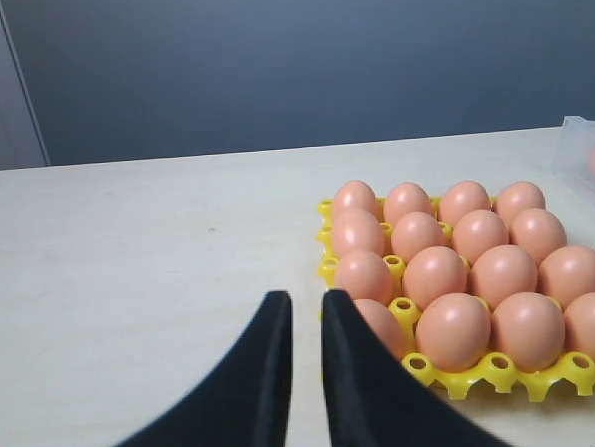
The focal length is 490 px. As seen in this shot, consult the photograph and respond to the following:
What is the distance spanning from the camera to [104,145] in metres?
0.997

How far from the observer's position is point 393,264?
37.1 cm

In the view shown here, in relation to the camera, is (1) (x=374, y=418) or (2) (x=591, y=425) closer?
(1) (x=374, y=418)

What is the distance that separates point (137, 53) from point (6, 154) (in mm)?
303

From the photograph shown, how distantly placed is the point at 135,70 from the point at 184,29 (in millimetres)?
123

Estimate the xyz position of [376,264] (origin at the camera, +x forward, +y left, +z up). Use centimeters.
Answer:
(34.3, -5.5, -2.8)

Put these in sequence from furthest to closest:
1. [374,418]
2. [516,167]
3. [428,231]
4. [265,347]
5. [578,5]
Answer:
1. [578,5]
2. [516,167]
3. [428,231]
4. [265,347]
5. [374,418]

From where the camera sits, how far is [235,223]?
20.31 inches

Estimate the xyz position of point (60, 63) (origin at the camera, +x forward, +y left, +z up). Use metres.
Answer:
(0.890, 0.430, 0.291)

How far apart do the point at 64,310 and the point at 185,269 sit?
0.331 ft

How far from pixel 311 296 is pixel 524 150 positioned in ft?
1.375

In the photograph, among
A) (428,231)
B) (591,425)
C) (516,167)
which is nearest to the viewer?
(591,425)

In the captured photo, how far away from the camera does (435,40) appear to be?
0.933 metres

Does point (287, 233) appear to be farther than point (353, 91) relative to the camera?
No

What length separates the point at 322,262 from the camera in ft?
1.349

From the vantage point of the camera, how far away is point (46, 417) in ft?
1.046

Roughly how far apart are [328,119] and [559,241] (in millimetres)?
670

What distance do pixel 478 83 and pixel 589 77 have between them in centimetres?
23.5

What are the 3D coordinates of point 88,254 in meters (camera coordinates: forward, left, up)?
(0.477, 0.200, -0.029)

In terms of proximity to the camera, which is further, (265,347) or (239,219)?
(239,219)

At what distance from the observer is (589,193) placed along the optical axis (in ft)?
1.776

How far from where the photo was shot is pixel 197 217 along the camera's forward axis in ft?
1.736

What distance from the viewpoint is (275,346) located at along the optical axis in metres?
0.091
